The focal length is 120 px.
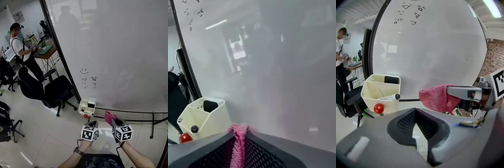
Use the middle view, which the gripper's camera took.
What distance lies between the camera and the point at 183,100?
3.121 feet

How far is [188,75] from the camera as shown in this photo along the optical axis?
356 mm

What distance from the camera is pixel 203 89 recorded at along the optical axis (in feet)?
1.149

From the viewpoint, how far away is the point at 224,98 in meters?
0.317

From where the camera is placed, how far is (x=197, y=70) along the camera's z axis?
1.091 ft

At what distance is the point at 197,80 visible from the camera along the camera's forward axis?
13.71 inches

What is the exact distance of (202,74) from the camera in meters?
0.328

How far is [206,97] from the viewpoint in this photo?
0.354 meters

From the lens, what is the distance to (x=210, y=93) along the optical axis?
34.3 centimetres
